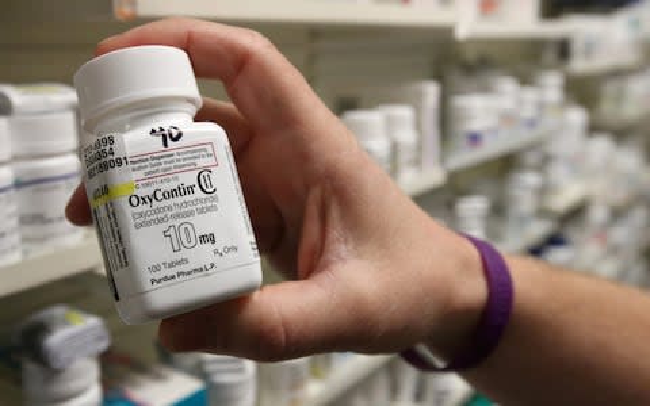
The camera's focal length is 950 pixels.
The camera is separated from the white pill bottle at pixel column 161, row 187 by 9.9 in.
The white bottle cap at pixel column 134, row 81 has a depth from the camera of 10.1 in.
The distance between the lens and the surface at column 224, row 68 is 12.3 in.
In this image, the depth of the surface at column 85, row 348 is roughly 13.8 in.
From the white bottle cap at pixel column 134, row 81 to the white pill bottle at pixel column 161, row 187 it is 1.2 in.
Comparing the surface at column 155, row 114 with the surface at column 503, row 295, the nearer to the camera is the surface at column 155, row 114.
